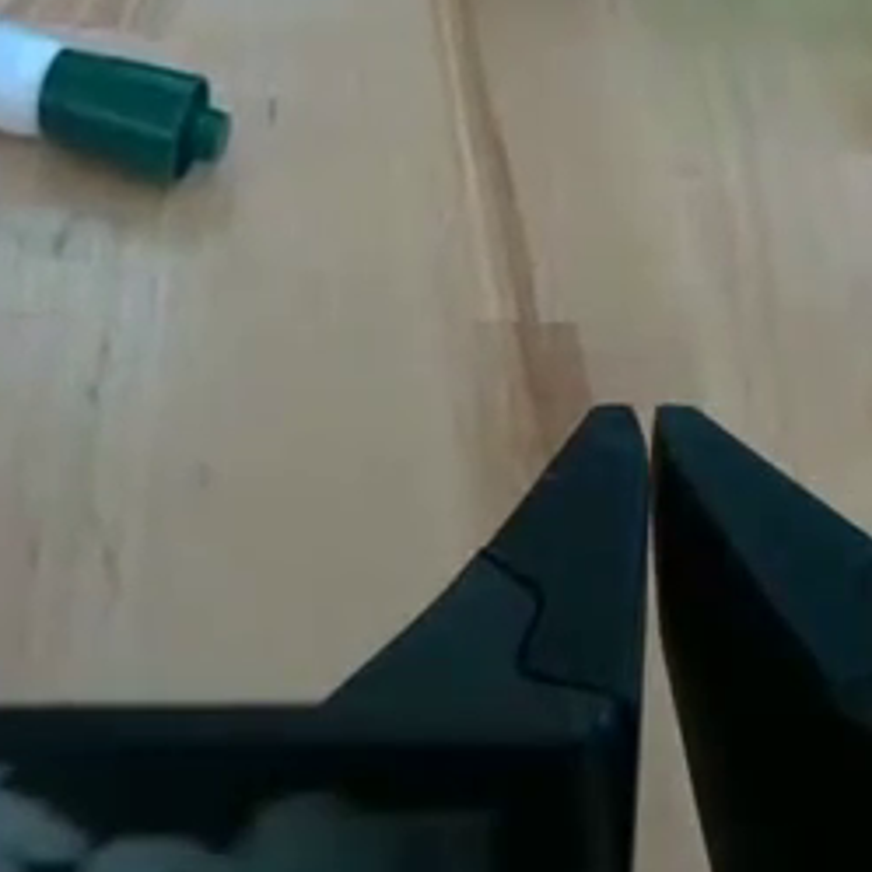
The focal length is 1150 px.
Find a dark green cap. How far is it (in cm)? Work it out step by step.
Location: (131, 117)
Edges: (41, 98), (226, 139)
Size in the image = √((226 - 41)² + (139 - 98)²) = 189 px
Real size ≈ 2.9 cm
Distance = focal length · real size / size in the image = 1150 · 2.9 / 189 = 17.6 cm
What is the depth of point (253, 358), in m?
0.17
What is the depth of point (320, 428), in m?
0.17
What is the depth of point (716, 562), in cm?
8.1
